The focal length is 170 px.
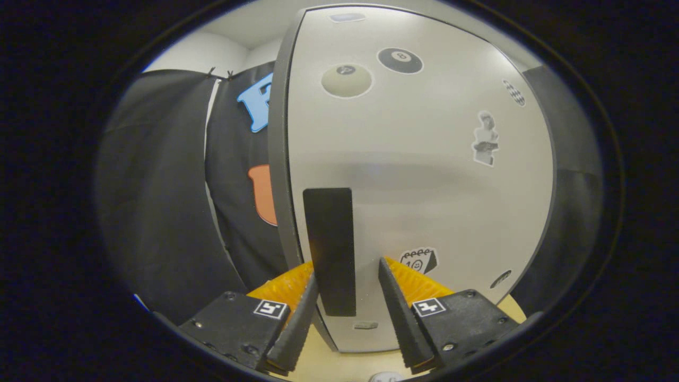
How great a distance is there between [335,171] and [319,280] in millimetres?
99

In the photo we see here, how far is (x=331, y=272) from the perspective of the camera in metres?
0.12

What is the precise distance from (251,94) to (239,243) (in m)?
0.83

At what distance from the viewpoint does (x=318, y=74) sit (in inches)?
4.89

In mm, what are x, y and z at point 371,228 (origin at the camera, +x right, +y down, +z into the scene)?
(23, 30, 144)

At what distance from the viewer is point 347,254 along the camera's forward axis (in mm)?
112

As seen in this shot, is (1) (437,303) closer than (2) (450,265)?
Yes

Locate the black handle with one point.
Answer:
(331,249)

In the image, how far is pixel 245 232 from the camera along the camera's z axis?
68.5 centimetres

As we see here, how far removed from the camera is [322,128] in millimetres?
133

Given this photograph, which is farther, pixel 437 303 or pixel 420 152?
pixel 420 152

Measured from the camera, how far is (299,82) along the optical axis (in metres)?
0.12

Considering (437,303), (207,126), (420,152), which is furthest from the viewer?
(207,126)

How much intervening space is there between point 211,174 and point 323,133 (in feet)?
2.68

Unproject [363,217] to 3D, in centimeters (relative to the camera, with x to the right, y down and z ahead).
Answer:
(1.6, 1.9, 14.2)

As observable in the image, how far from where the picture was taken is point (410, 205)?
0.14 meters

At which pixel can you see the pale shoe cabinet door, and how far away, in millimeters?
(425, 175), 137 millimeters

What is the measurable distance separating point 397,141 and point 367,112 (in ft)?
0.12

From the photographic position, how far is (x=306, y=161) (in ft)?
0.45
